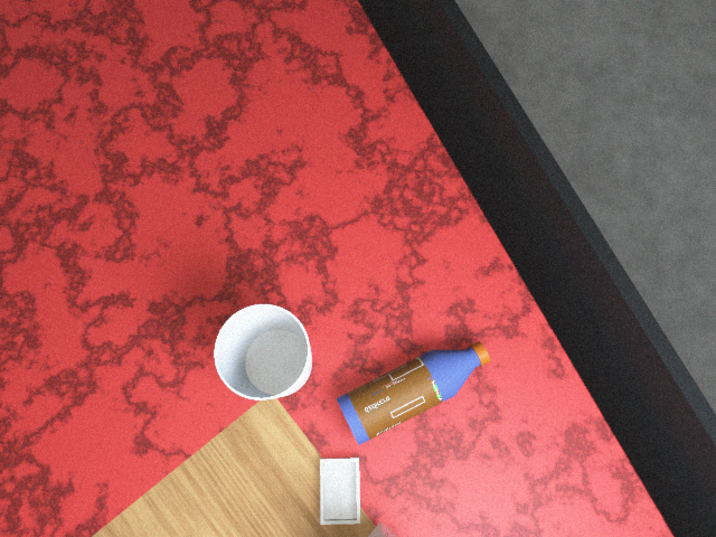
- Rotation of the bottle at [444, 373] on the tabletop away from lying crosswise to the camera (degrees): 27
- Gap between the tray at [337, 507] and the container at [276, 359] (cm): 9.0
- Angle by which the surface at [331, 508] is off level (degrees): 0
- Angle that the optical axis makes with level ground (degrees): 77
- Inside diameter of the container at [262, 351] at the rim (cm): 10.2
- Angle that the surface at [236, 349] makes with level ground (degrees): 87
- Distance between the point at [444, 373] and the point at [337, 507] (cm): 21.9
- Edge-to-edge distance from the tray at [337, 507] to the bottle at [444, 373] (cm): 1.9
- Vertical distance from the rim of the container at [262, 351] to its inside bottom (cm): 14.2
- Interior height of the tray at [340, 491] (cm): 1.1
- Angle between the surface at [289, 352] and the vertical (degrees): 90
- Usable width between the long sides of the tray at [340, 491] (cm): 4.1
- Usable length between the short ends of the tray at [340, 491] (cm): 6.9
